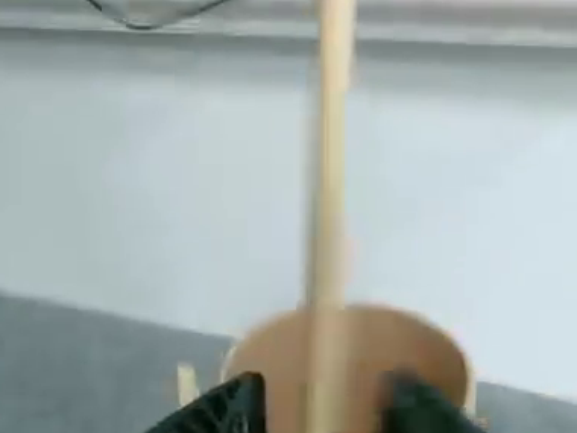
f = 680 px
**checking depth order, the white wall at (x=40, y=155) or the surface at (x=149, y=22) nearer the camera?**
surface at (x=149, y=22)

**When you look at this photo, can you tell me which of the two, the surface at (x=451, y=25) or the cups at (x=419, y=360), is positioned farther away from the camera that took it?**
surface at (x=451, y=25)

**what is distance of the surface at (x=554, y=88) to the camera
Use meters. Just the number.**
0.39

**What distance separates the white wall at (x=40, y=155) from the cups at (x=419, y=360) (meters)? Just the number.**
0.41

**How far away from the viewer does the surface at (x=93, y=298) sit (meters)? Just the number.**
0.58

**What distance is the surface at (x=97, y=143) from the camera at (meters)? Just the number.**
0.52

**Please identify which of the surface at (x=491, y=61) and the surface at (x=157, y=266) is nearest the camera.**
surface at (x=491, y=61)

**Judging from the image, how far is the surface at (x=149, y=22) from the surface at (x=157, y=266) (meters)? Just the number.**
0.19

